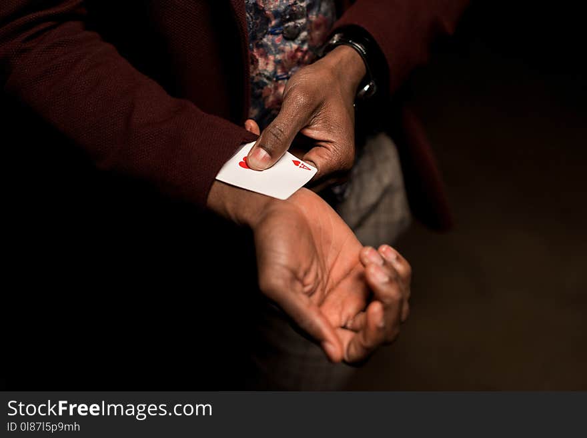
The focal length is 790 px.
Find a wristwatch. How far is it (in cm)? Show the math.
Pixel: (367, 56)
Endpoints: (342, 27), (384, 93)
Size in the image = √((384 - 342)² + (93 - 27)²) = 78 px
Real size ≈ 6.5 cm
Depth = focal length × real size / size in the image = 790 × 6.5 / 78 = 65.8 cm
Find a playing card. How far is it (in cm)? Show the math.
Pixel: (269, 177)
Endpoints: (220, 171), (311, 178)
Size in the image = √((311 - 220)² + (178 - 171)²) = 91 px
Real size ≈ 6.5 cm
Depth = focal length × real size / size in the image = 790 × 6.5 / 91 = 56.4 cm
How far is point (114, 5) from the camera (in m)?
0.602
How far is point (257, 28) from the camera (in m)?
0.608
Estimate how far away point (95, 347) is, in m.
0.818
